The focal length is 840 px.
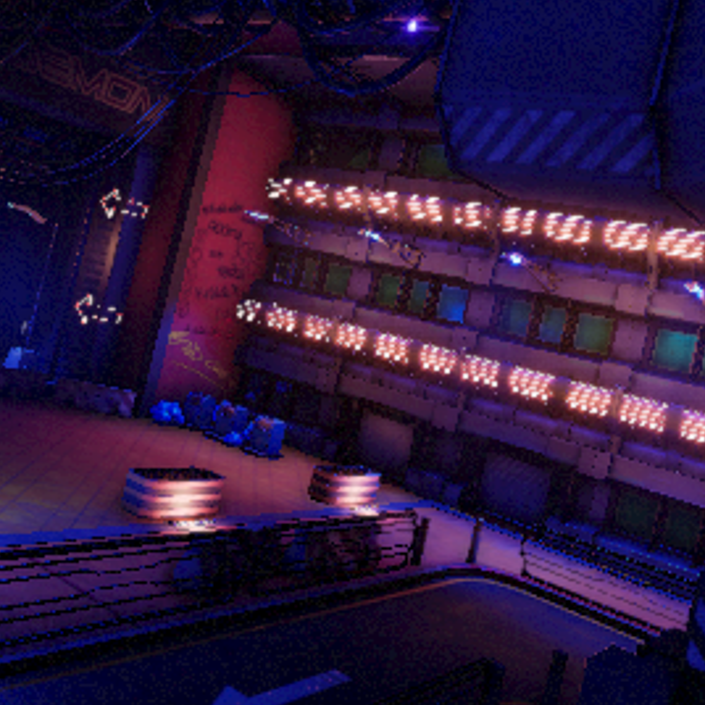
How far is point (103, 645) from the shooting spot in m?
12.1

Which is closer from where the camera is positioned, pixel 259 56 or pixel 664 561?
pixel 664 561

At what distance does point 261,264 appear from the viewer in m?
32.3

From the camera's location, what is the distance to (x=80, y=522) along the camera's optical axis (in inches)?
668

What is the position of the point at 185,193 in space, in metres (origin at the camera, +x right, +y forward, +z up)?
(-5.64, 29.03, 5.53)

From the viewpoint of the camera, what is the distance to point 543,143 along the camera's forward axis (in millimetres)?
9947

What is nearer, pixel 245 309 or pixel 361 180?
pixel 361 180

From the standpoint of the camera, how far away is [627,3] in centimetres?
902

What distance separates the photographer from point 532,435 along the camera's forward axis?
81.0 feet

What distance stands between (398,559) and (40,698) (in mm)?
9877

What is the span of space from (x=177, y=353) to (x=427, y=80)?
1281cm

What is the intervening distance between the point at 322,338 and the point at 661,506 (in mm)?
12528

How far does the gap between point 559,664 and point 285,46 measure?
24925 mm

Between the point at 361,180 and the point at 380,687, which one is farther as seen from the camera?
the point at 361,180

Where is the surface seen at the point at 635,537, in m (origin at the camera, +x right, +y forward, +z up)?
(7.87, 23.11, -5.07)

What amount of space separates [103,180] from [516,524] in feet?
62.2

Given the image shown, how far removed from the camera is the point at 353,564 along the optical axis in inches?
694

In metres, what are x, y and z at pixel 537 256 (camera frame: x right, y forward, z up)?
(5.80, 25.57, 3.02)

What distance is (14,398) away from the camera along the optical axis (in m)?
27.8

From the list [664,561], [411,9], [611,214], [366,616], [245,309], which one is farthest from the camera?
[245,309]

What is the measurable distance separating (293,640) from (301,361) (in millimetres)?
17132

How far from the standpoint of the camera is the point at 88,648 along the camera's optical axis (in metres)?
11.9

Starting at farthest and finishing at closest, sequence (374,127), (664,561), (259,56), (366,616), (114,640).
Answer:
(374,127), (259,56), (664,561), (366,616), (114,640)
